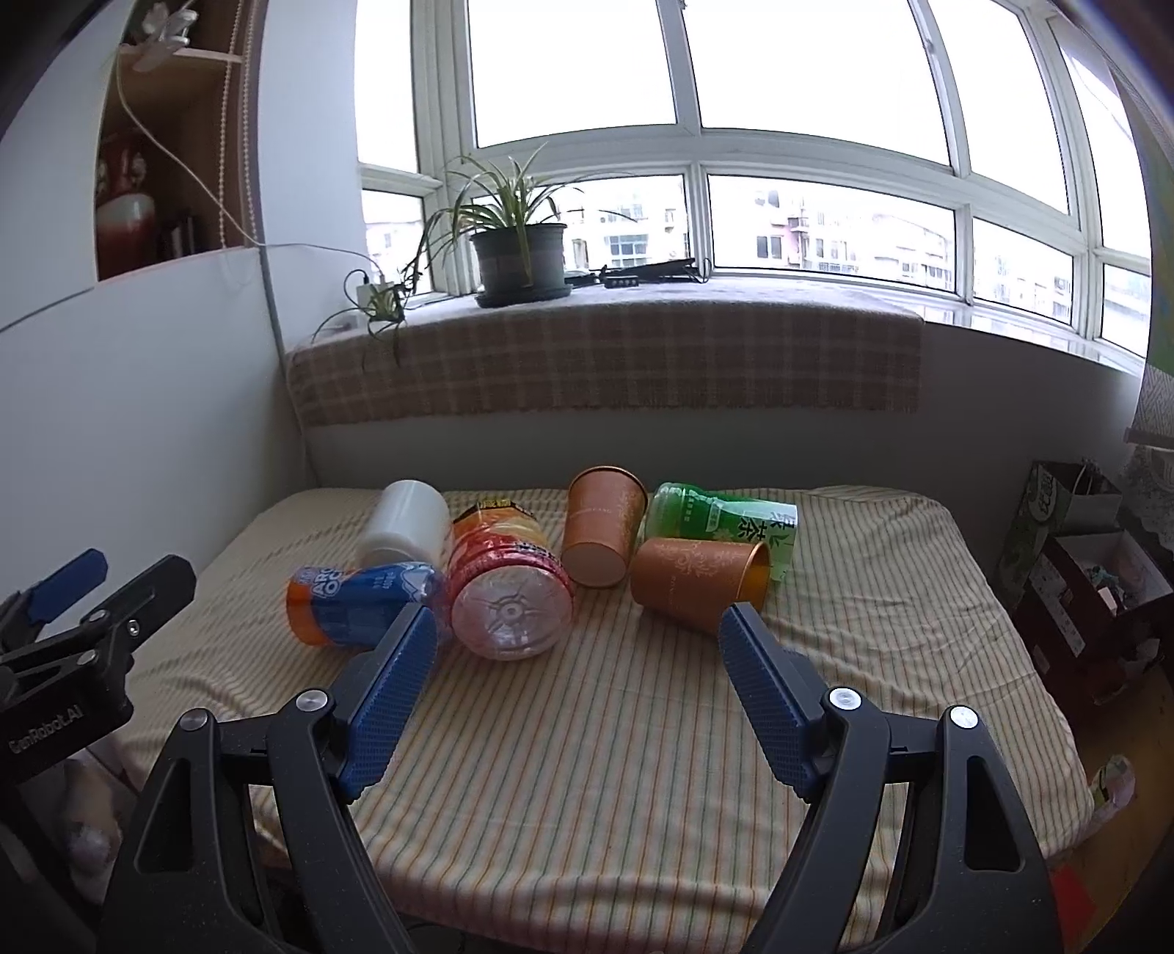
To pick up the cup seen at (690, 581), how wide is it across? Roughly is fine. Use a full sentence.

The cup seen at (690, 581) has a width of 6 centimeters.

How far away from the viewer does the green bottle sit? Roughly is fine. Use a full sentence.

From the viewpoint of this photo, the green bottle is 33 centimeters away.

